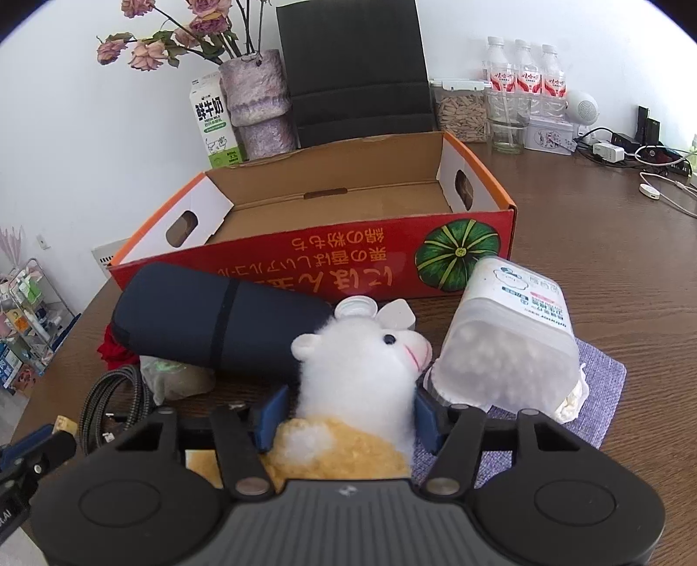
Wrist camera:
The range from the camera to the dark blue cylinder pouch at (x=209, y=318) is 17 cm.
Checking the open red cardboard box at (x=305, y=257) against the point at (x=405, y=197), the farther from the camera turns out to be the point at (x=405, y=197).
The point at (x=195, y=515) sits 4 cm from the camera.
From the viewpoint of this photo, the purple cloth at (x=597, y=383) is 15 cm away.
